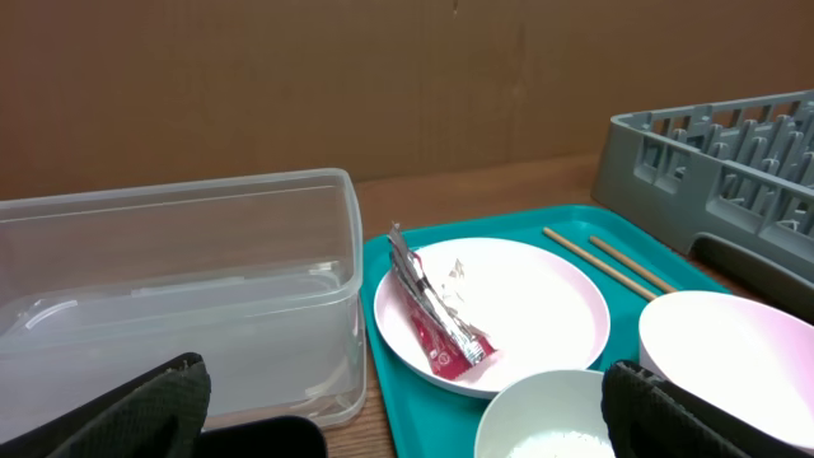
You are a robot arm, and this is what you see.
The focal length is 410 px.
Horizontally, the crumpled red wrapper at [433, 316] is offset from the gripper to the right.
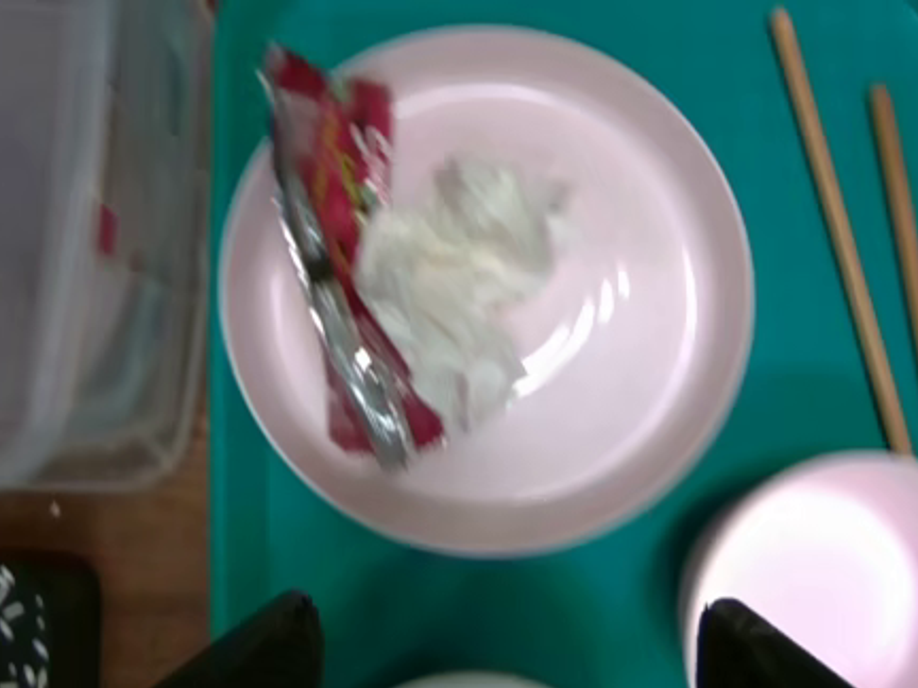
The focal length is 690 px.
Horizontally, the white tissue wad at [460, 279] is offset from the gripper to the left.
